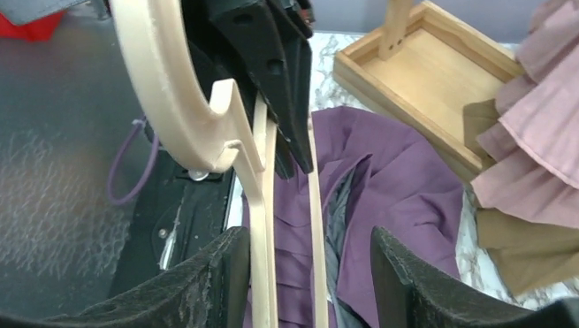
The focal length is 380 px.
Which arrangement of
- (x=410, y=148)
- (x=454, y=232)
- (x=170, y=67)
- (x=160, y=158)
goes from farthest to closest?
(x=160, y=158)
(x=410, y=148)
(x=454, y=232)
(x=170, y=67)

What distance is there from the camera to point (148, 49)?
7.2cm

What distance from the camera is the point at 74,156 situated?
0.599 metres

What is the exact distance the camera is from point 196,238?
0.519 metres

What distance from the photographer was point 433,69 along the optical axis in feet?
2.192

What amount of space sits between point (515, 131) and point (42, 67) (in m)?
0.745

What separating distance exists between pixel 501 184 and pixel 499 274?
18.2 centimetres

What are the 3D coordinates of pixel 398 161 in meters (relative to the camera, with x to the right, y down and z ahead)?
(0.151, -0.004, 0.520)

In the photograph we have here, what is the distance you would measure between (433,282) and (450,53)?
0.698 metres

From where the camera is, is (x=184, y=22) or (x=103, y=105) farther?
(x=103, y=105)

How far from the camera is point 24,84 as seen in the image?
68.4 cm

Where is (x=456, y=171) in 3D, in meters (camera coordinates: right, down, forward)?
(0.243, 0.010, 0.538)

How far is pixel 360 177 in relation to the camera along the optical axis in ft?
1.532

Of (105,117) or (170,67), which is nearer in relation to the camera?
(170,67)

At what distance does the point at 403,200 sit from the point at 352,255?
0.127m

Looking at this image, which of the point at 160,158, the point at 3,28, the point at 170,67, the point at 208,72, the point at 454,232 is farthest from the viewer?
the point at 3,28

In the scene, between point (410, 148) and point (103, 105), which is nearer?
point (410, 148)

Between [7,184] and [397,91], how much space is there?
60.5 cm

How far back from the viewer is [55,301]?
1.574 feet

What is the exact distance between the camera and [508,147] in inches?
15.22

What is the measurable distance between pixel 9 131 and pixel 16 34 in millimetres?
218

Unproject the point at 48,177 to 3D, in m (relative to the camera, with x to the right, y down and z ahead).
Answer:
(-0.346, 0.020, 0.580)

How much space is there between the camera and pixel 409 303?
0.251 feet
